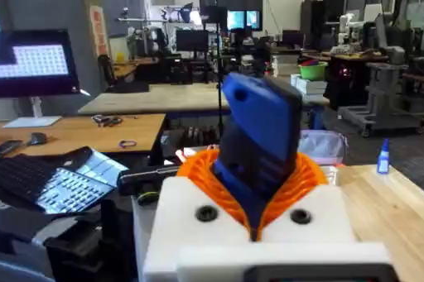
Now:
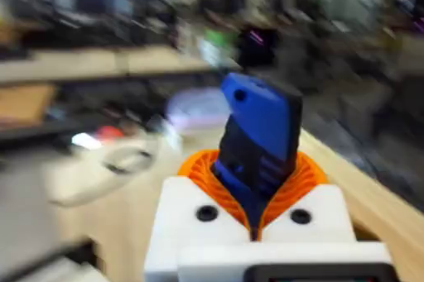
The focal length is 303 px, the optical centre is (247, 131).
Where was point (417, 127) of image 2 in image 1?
out of view
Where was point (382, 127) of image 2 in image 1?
out of view
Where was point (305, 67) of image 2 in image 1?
[405, 108]
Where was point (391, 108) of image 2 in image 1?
out of view
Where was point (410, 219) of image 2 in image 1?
out of view
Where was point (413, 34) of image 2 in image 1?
out of view
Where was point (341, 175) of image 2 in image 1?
out of view
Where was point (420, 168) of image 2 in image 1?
out of view
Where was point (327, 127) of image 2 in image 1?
out of view
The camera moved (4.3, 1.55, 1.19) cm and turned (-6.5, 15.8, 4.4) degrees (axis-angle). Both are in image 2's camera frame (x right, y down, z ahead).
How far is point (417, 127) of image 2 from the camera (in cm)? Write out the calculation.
Same point in image 1: out of view, so can't triangulate
Depth by eye: about 294.9 cm
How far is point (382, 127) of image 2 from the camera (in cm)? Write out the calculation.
Same point in image 1: out of view, so can't triangulate
Depth by eye: about 172.8 cm
